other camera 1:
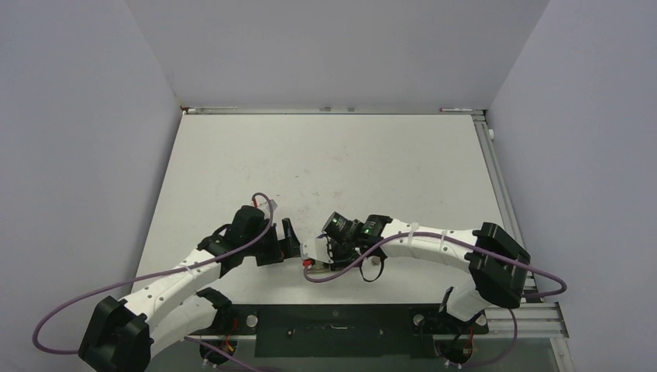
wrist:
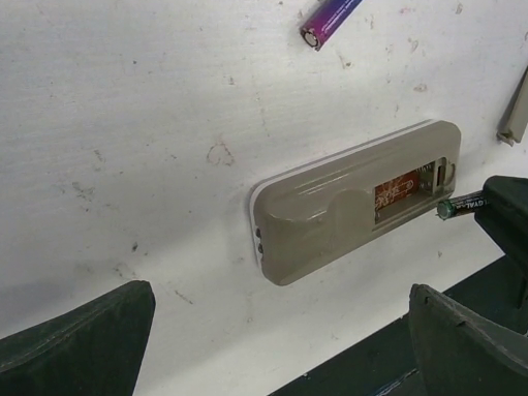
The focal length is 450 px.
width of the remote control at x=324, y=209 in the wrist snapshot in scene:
0.05 m
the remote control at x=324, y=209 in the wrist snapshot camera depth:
0.20 m
